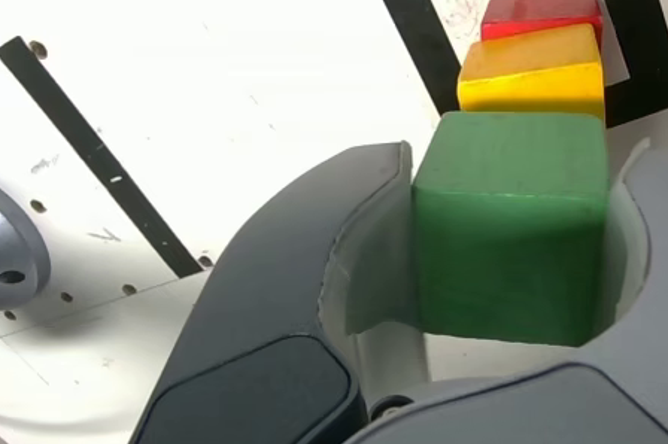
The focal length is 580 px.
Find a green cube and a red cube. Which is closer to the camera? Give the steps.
Green cube: pixel (510, 227), depth ≈ 11.5 cm
Red cube: pixel (542, 11), depth ≈ 20.1 cm
Depths: 11.5 < 20.1
Closer to the camera: green cube
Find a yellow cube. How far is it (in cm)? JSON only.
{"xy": [534, 75], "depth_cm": 15.7}
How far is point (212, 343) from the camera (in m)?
0.076
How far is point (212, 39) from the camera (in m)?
0.260
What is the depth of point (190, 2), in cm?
25.3
